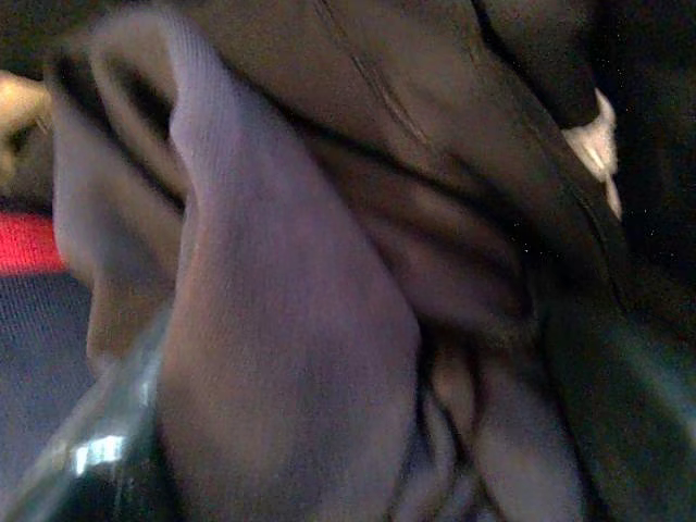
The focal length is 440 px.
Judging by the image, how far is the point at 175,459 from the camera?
0.193 feet

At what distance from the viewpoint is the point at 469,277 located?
8.3 cm

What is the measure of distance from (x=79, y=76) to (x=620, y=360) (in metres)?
0.110

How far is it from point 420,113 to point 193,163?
0.127ft

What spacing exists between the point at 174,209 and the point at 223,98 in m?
0.023

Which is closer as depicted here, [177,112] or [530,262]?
[177,112]

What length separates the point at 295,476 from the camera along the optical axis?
61mm

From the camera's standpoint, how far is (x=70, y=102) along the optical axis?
8.6cm

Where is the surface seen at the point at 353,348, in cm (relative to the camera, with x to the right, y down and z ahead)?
(0.1, 1.4, 6.9)

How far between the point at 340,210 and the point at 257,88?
0.026 metres

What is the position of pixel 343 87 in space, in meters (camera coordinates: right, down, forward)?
(-0.001, -0.030, 0.077)

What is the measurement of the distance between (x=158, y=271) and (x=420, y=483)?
0.202 feet

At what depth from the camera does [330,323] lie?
67mm

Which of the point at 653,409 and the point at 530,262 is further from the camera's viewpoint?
the point at 530,262

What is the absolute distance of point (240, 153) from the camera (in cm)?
6.7

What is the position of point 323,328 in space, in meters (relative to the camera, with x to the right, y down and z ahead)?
(-0.004, 0.010, 0.066)

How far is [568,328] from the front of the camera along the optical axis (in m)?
0.084

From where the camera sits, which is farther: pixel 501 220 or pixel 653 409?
pixel 501 220

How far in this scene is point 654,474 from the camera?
6.2 centimetres

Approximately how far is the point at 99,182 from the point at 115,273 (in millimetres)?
18

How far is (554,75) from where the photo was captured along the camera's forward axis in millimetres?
80
